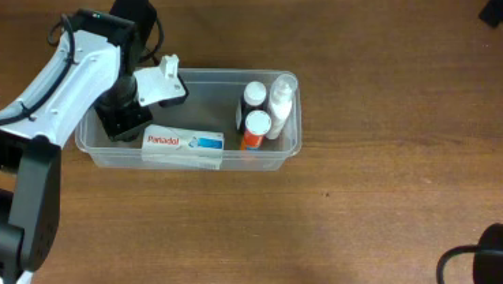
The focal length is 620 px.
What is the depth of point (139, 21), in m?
0.779
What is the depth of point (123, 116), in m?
0.840
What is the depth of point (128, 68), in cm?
71.6
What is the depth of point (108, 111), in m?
0.824
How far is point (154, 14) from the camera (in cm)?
80.5
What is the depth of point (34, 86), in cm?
58.9
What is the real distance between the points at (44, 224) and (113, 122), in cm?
31.5
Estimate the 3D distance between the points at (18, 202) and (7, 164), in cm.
5.1
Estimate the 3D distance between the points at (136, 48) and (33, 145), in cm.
22.8
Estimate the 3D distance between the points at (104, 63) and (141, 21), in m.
0.158
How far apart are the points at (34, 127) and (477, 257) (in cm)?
40.1
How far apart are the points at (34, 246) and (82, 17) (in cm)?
27.2
